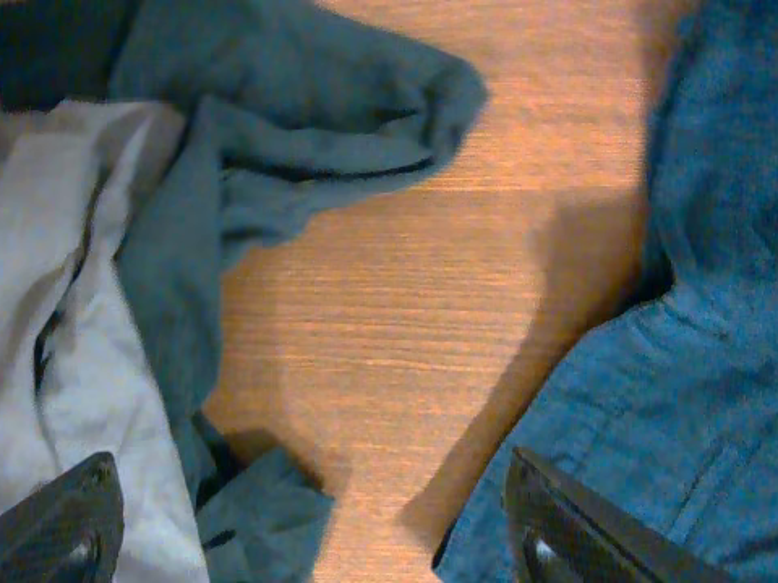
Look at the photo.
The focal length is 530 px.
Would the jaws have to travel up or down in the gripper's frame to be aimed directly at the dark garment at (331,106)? up
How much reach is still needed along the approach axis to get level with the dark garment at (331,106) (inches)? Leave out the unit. 9.4
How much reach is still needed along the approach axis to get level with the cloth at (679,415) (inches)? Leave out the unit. 6.1
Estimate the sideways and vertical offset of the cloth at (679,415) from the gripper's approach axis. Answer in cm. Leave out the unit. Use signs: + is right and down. (19.8, 11.2)
